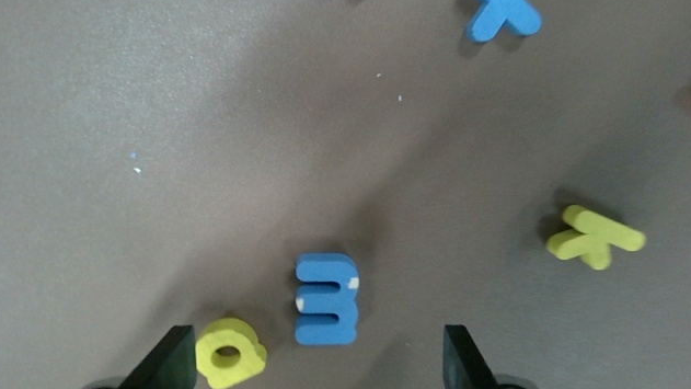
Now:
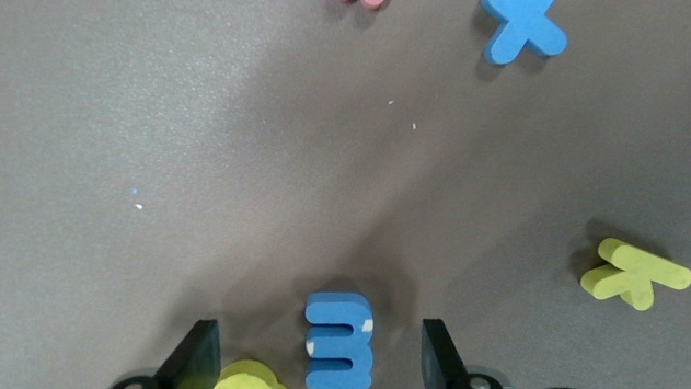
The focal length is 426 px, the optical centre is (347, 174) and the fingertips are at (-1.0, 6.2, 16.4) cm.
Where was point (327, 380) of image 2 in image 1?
[316, 334]
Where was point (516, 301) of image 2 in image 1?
[489, 262]
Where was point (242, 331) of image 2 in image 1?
[233, 288]
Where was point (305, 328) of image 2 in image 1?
[295, 286]
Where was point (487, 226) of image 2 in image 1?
[465, 192]
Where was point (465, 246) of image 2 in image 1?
[445, 210]
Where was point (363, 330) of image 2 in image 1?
[349, 287]
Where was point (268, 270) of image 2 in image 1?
[261, 231]
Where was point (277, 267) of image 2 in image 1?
[269, 229]
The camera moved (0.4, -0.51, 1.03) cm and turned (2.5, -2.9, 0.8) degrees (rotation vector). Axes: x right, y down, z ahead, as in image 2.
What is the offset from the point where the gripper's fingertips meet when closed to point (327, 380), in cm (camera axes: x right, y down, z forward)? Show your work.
Match in image 1: (316, 334)
Lens distortion: small
Corrected for the turn = (316, 334) rotated by (-2.5, 2.9, -0.8) degrees = (340, 355)
Parallax in y = 355 - 380 = -25 px
Pixels from centre = 355 - 174 = 181 px
Depth = (focal length × move down - pixels from centre × move ahead) / parallax = (426 × (-0.51) - 181 × 1.03) / (-25) = (-217.26 - 186.43) / (-25) = -403.69 / (-25) = 16.1 cm
Right of the camera = (x - centre x) × depth / focal length = (327 - 347) × 16.1 / 426 = -0.8 cm
Down from the camera = (y - centre y) × depth / focal length = (380 - 174) × 16.1 / 426 = 7.8 cm
Offset = (right, down, depth) - fingertips = (-0.8, 7.8, 16.1) - (-1.0, 6.2, 16.4) = (0.2, 1.6, -0.3) cm
Between the fingers? maybe
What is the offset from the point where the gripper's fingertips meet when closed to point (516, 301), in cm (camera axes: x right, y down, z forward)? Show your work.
Match in image 1: (489, 262)
Lens distortion: small
Corrected for the turn = (489, 262) rotated by (-2.5, 2.9, -0.8) degrees = (516, 281)
Parallax in y = 281 - 301 = -20 px
Pixels from centre = 281 - 174 = 107 px
Depth = (focal length × move down - pixels from centre × move ahead) / parallax = (426 × (-0.51) - 107 × 1.03) / (-20) = (-217.26 - 110.21) / (-20) = -327.47 / (-20) = 16.4 cm
Right of the camera = (x - centre x) × depth / focal length = (516 - 347) × 16.4 / 426 = 6.5 cm
Down from the camera = (y - centre y) × depth / focal length = (301 - 174) × 16.4 / 426 = 4.9 cm
Offset = (right, down, depth) - fingertips = (6.5, 4.9, 16.4) - (-1.0, 6.2, 16.4) = (7.5, -1.3, 0.0) cm
Between the fingers? no
